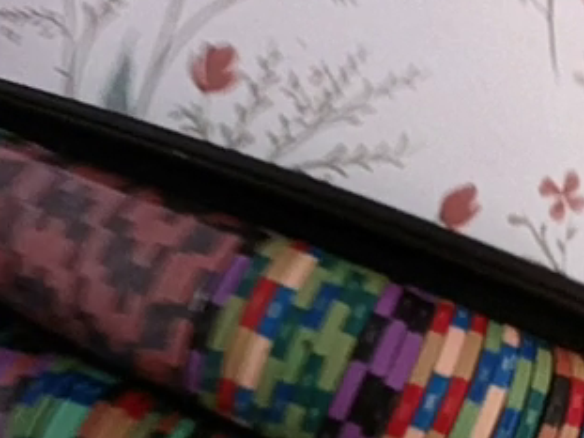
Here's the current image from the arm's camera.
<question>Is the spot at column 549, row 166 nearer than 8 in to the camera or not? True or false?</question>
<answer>true</answer>
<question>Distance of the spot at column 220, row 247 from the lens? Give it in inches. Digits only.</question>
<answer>4.7</answer>
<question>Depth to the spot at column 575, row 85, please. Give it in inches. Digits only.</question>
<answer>6.0</answer>
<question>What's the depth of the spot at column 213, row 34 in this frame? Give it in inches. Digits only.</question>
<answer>6.8</answer>
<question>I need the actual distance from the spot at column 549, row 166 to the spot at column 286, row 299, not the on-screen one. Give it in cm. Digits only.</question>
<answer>7.9</answer>
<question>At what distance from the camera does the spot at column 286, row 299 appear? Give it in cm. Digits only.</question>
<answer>11.4</answer>
